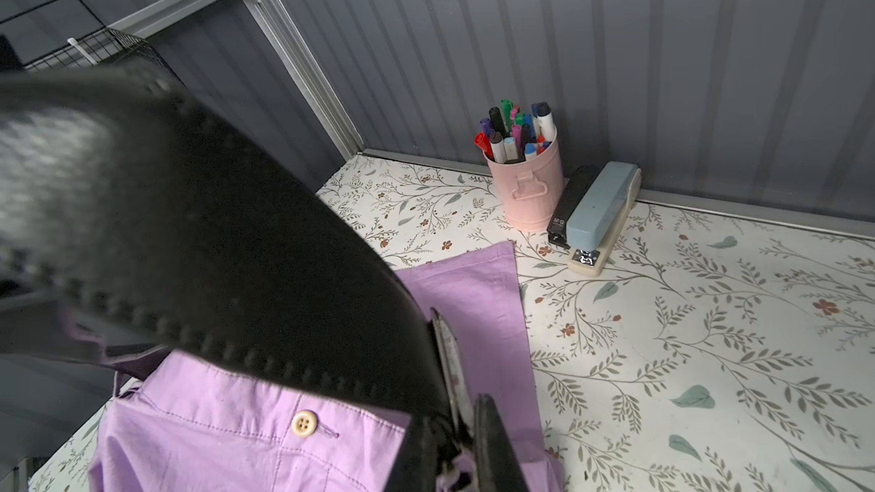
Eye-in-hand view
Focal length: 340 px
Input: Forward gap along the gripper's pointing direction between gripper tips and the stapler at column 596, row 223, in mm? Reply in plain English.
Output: The forward distance from the fingertips along the approach axis to the stapler at column 596, row 223 is 267 millimeters.
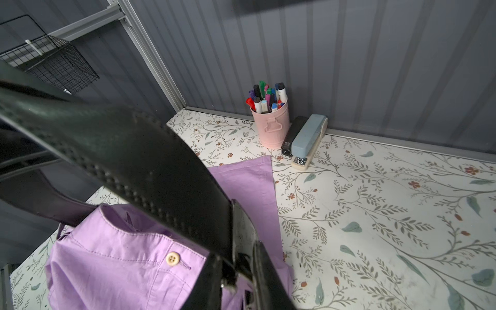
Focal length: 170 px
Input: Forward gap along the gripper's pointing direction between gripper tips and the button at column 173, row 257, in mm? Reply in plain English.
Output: The forward distance from the fingertips along the approach axis to the button at column 173, row 257 is 70 millimeters.
